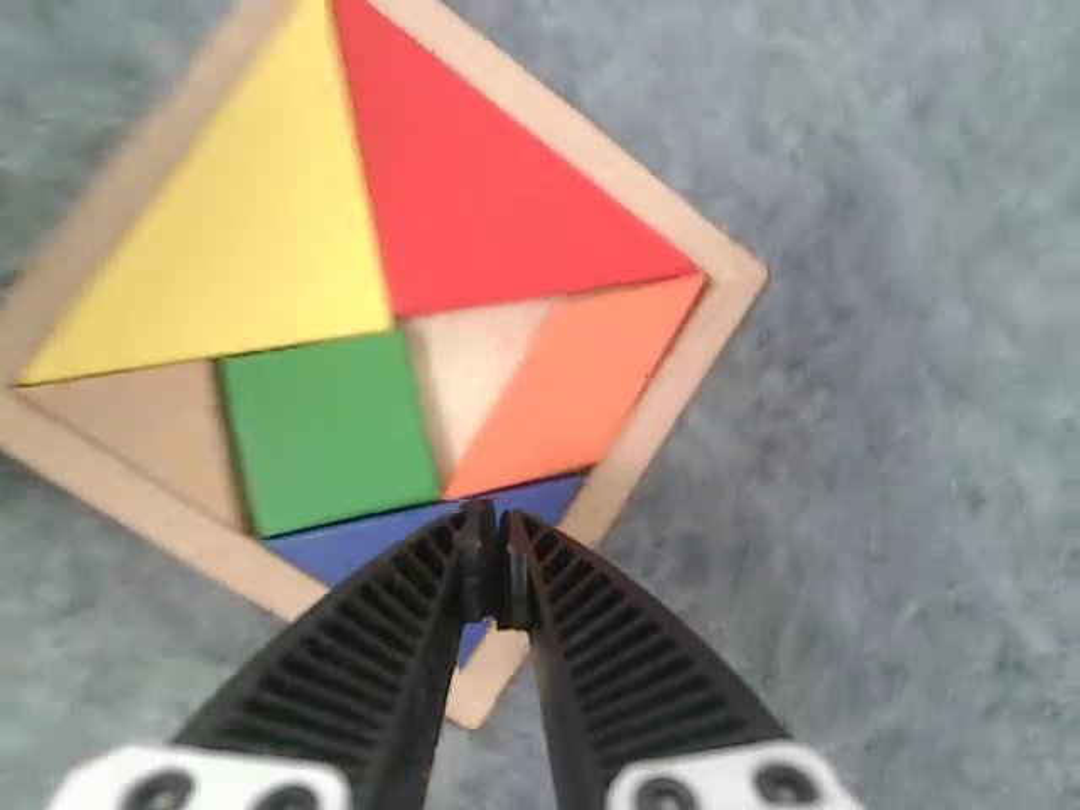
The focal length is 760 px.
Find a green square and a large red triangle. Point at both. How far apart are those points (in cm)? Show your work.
Green square: at (324, 414), depth ≈ 15.3 cm
Large red triangle: at (485, 218), depth ≈ 16.0 cm
Offset across the image ≈ 5.2 cm
Depth offset = 16.0 - 15.3 = 0.7 cm
Total distance = sqrt(offset across the image^2 + depth offset^2) = sqrt(5.2^2 + 0.7^2) = 5.2 cm
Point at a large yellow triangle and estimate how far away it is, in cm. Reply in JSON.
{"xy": [253, 253], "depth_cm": 15.1}
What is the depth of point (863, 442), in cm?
19.1
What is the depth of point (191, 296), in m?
0.15
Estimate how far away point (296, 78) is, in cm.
15.3
